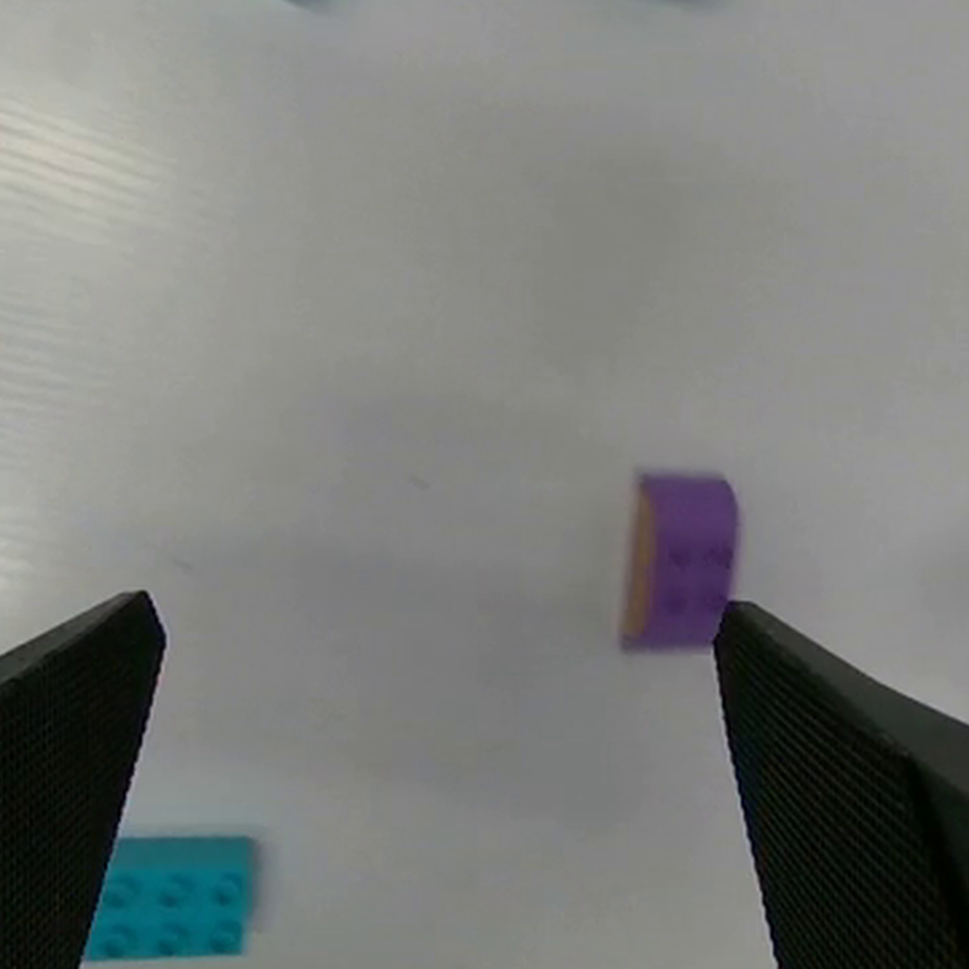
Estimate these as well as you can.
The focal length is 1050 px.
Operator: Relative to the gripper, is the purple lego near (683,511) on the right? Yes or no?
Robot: Yes
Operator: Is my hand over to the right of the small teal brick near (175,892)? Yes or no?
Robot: Yes
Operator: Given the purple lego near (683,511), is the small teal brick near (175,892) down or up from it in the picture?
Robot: Down
